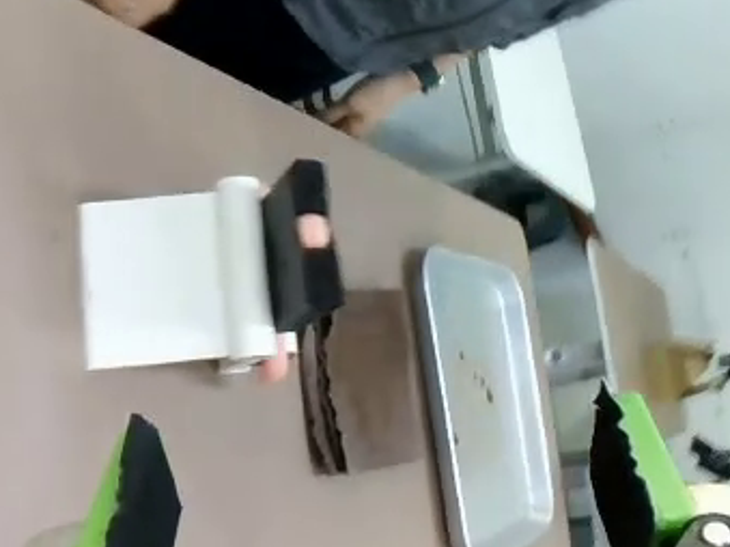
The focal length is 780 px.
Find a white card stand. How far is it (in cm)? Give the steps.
Location: (175, 263)
Opposite edges: (171, 197), (182, 360)
Span in the image = sqrt((182 - 171)^2 + (360 - 197)^2) = 163 px
Real span ≈ 10.0 cm
Depth = focal length * real span / span in the image = 780 * 10.0 / 163 = 47.9 cm
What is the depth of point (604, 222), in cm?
419.0
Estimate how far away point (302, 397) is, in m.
0.608
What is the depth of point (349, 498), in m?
0.628
